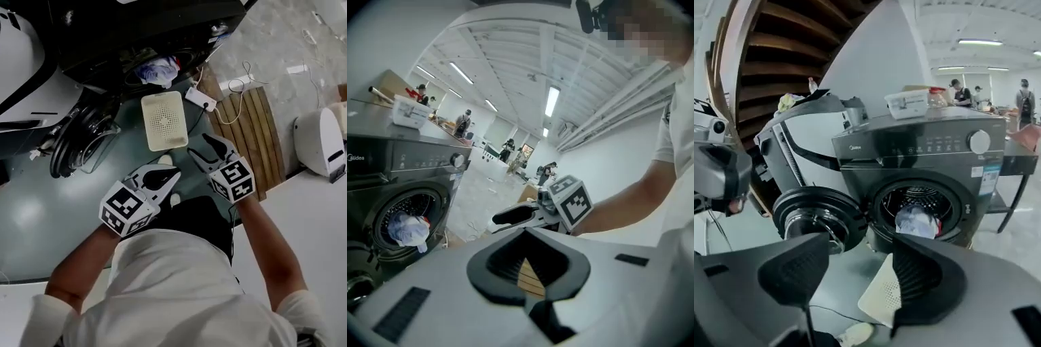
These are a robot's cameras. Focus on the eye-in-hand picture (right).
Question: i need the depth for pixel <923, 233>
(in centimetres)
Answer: I'd say 51.6 centimetres.

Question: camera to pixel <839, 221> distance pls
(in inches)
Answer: The depth is 19.7 inches.

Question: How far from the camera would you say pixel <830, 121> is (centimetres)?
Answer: 66.0 centimetres from the camera.

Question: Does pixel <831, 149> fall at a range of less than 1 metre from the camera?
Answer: yes

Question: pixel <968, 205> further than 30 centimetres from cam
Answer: yes

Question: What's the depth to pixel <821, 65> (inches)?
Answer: I'd say 54.2 inches.

